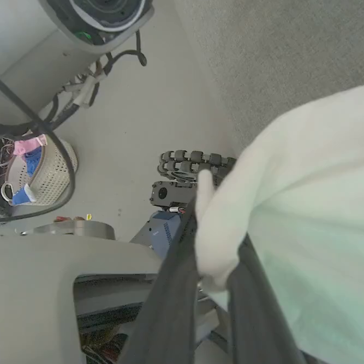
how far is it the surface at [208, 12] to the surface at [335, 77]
Around 0.169 metres
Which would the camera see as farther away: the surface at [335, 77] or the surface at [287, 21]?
The surface at [287, 21]
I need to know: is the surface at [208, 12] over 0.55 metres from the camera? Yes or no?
No
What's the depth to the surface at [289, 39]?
Around 0.202 metres
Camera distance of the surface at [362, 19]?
Around 0.164 metres
